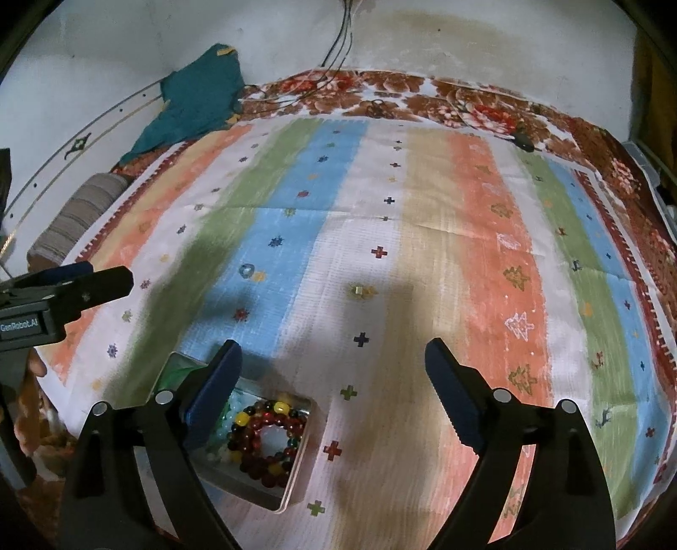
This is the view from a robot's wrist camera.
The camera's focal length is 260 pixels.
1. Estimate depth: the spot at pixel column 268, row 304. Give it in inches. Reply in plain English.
Seen from the camera, the spot at pixel column 268, row 304 lies at a depth of 11.6 in.
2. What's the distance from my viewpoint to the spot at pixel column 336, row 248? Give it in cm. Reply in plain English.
The spot at pixel column 336, row 248 has a depth from the camera of 33.0 cm.
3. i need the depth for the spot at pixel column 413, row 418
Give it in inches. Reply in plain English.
Relative to the camera, the spot at pixel column 413, row 418 sits at a depth of 8.1 in.
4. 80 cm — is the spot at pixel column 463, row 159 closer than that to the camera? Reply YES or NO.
YES
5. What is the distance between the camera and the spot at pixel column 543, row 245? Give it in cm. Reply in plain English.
The estimated depth of the spot at pixel column 543, row 245 from the camera is 31.2 cm.
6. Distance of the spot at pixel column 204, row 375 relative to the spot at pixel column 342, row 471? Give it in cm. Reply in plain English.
A straight line from the spot at pixel column 342, row 471 to the spot at pixel column 204, row 375 would be 17.1 cm long.
